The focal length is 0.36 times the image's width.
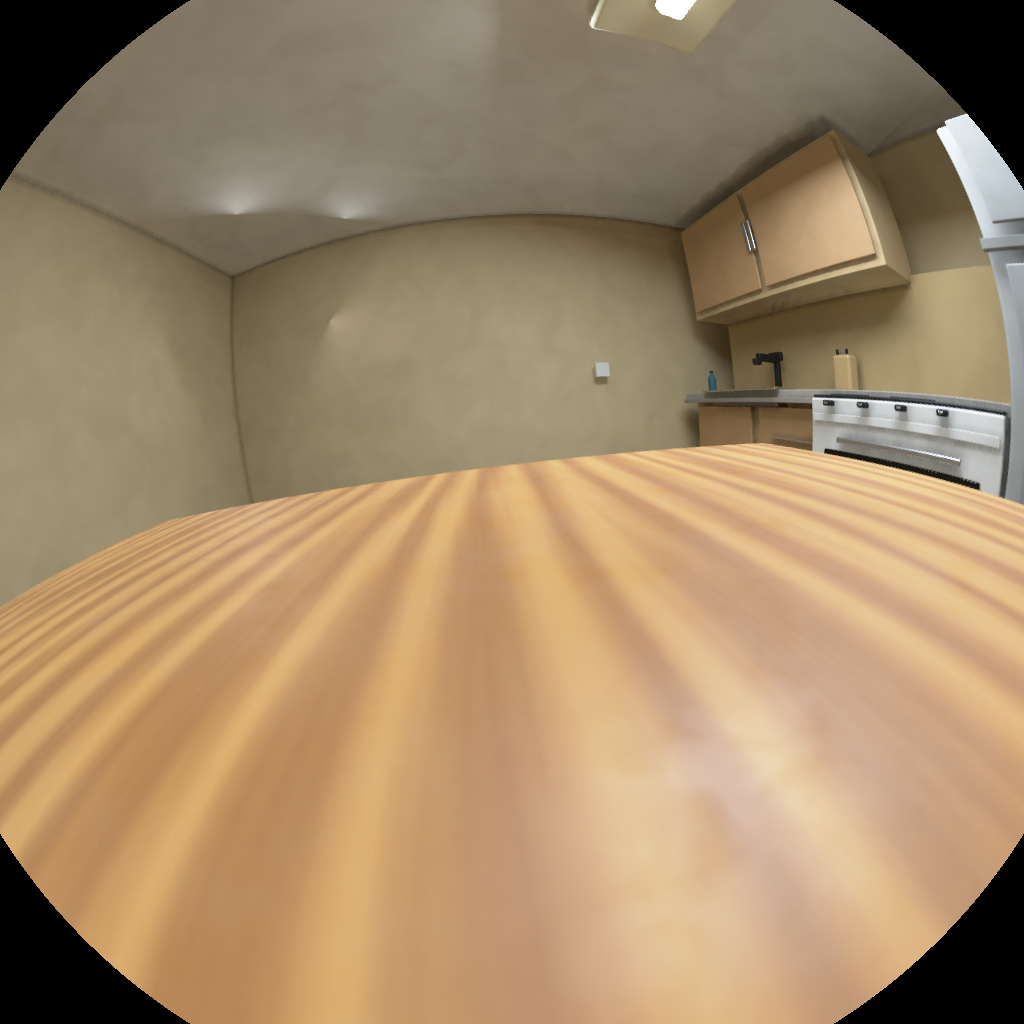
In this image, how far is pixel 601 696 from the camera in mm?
79

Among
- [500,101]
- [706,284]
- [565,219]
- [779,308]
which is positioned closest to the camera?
[500,101]

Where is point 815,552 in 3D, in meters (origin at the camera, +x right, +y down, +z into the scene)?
(0.142, 0.019, 0.128)

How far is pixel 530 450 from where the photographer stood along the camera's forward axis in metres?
3.01

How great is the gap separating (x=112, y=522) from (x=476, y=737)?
255.4 centimetres

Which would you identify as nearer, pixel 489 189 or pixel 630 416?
pixel 489 189

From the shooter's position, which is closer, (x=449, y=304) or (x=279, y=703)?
(x=279, y=703)

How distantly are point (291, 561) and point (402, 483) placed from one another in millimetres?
258

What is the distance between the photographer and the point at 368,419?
279.4 cm

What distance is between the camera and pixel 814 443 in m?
1.45

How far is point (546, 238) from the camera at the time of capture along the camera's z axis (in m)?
2.54

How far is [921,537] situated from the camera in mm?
110

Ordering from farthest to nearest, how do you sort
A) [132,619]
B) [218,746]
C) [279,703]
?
[132,619] → [279,703] → [218,746]

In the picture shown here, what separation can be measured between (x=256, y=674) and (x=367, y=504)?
26.4cm

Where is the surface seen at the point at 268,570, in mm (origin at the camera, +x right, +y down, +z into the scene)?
(-147, 35, 184)

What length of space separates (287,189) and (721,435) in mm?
3707

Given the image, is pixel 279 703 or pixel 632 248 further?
pixel 632 248

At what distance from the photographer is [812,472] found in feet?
0.93

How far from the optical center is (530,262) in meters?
2.60

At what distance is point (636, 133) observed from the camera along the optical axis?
130.2cm

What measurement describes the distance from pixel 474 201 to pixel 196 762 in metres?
3.35

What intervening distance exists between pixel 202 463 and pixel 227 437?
0.45m

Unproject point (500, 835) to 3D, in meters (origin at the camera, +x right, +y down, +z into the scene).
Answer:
(-0.002, 0.057, 0.046)
